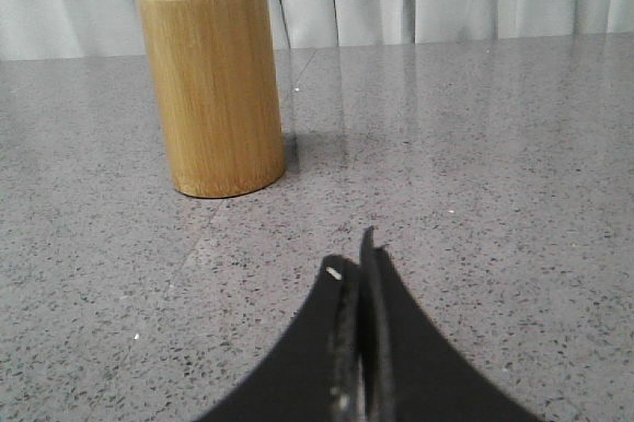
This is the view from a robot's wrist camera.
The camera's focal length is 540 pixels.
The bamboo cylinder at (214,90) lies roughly 24.0 cm from the fingertips.
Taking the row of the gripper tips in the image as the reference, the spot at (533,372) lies below it.
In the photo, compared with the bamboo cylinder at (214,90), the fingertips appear lower.
